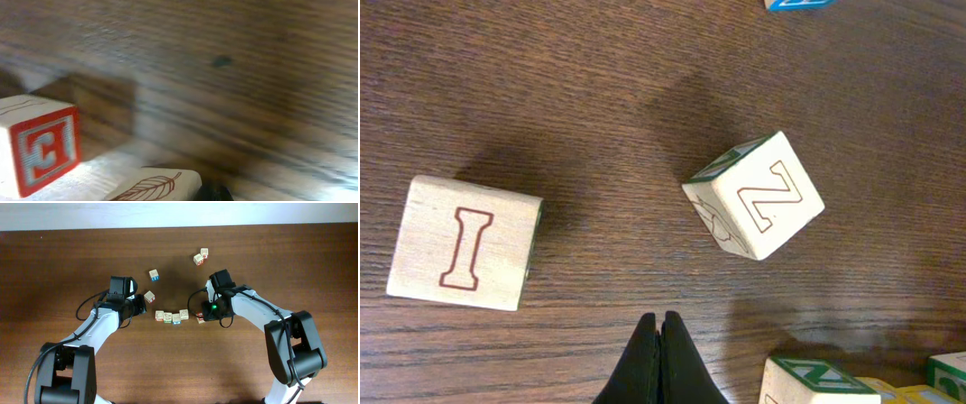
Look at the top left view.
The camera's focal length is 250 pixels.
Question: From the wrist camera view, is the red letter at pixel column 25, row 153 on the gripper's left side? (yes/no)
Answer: yes

